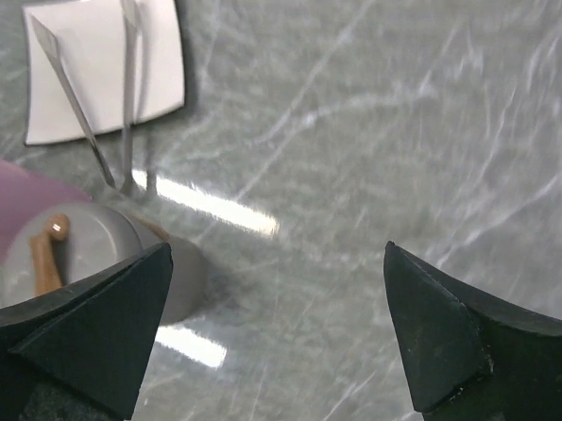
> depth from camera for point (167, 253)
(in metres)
0.149 metres.
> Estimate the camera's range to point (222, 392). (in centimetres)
38.9 centimetres.
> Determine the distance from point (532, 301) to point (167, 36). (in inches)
20.5 inches.
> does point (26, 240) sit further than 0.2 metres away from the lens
Yes.
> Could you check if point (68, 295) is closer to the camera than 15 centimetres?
Yes.
